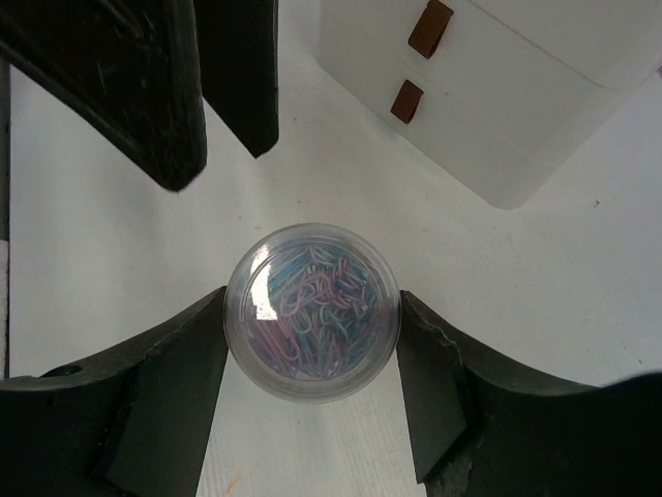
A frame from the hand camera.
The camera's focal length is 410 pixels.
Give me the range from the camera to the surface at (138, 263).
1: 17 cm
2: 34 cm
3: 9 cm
2
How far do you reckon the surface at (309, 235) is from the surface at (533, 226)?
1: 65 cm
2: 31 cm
2
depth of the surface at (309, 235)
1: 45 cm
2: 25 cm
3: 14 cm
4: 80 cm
3
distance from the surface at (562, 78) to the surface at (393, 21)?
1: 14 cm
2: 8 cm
1
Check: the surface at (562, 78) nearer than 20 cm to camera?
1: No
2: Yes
1
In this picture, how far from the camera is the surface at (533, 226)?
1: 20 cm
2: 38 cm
2
